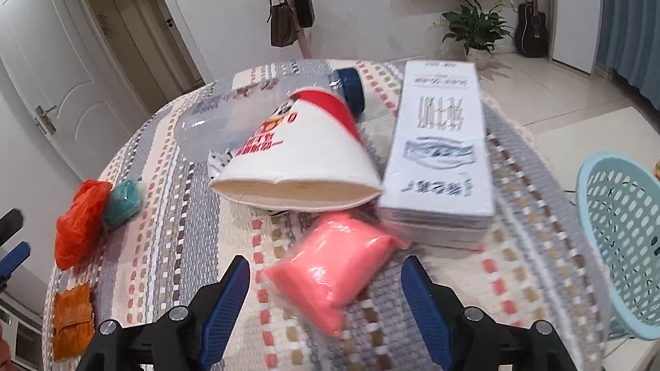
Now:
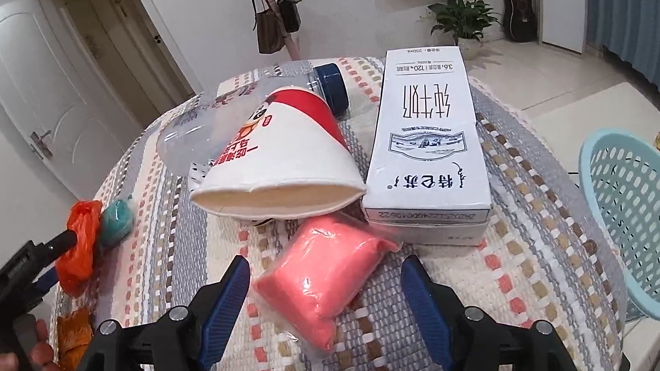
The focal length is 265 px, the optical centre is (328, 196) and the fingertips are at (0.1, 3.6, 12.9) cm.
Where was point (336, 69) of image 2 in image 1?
[355, 73]
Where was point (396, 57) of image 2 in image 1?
[414, 69]
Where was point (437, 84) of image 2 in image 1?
[452, 98]
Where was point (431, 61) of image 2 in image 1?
[448, 75]
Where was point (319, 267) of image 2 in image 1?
[333, 258]
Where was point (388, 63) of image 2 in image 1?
[407, 74]
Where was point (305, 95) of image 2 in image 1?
[328, 96]
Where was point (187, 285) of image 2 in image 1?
[197, 269]
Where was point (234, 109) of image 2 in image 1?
[255, 102]
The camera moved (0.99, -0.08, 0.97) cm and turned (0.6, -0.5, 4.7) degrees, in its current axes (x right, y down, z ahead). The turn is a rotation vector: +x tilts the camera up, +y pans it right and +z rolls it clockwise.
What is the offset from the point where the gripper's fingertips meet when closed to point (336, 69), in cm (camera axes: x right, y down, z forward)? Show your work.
Same point in image 1: (355, 73)
Lens distortion: too large to triangulate
Depth by eye ~ 18.0 cm
Right of the camera ~ 0.6 cm
Down from the camera ~ -9.4 cm
From the fingertips = (right, down, depth) - fingertips = (0.6, -9.4, 18.0) - (0.1, 3.6, 12.9) = (0.5, -13.0, 5.1) cm
Between the fingers? no
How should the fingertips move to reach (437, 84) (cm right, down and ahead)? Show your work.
Same point in image 1: (452, 98)
Lens distortion: too large to triangulate
Depth by eye ~ 13.4 cm
Right of the camera ~ 6.3 cm
Down from the camera ~ -6.5 cm
From the fingertips = (right, down, depth) - fingertips = (6.3, -6.5, 13.4) - (0.1, 3.6, 12.9) = (6.2, -10.1, 0.5) cm
Between the fingers? no
